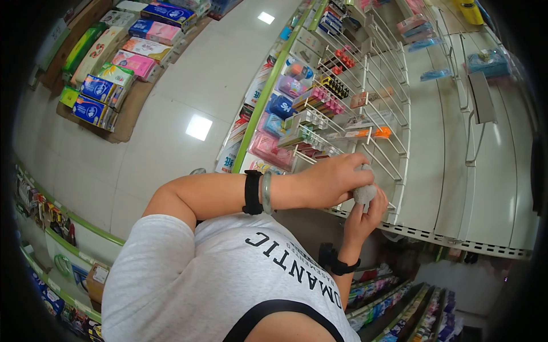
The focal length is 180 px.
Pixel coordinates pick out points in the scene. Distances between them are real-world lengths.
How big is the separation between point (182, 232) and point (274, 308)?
0.471 feet

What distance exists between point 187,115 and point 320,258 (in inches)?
49.00

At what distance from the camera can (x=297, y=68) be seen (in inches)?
36.61

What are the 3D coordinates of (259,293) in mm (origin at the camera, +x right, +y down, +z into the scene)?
(-20, 132, 155)

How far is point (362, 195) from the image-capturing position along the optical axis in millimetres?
259

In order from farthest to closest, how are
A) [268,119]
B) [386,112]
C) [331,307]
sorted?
1. [268,119]
2. [386,112]
3. [331,307]

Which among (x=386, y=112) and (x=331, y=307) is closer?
(x=331, y=307)

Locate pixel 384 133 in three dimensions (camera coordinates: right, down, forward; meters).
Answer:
(0.298, -0.107, 0.417)

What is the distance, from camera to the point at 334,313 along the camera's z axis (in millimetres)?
192

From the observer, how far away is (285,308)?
157mm

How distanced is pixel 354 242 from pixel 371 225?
50 mm

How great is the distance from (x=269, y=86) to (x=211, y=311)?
3.400ft

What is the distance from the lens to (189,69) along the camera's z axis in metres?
1.10

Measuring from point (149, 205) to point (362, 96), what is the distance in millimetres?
771

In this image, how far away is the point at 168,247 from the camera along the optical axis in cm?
15.2

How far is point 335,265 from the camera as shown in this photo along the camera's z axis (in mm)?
354

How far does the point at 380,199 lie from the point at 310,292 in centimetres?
22.6

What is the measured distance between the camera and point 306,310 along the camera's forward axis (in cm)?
16.9

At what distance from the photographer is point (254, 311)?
0.13 metres

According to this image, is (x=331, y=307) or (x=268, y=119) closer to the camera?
(x=331, y=307)

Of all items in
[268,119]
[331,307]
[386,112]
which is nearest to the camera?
[331,307]

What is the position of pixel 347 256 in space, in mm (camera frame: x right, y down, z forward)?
(150, 184, 324)
